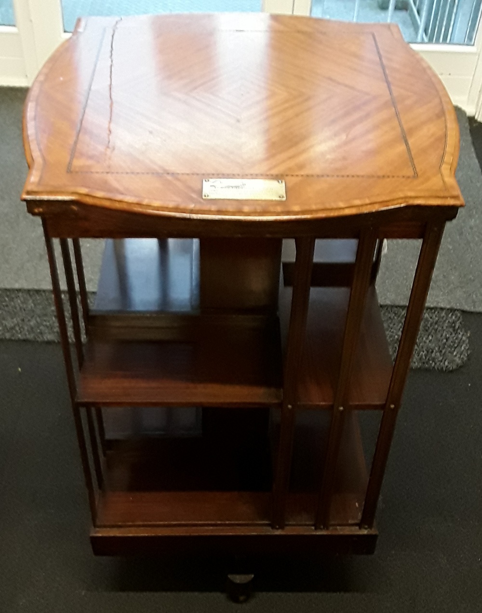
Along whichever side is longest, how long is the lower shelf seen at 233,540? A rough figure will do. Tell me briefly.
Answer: About 0.4 meters, I think.
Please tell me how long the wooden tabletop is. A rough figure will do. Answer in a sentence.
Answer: It's about 0.6 meters long.
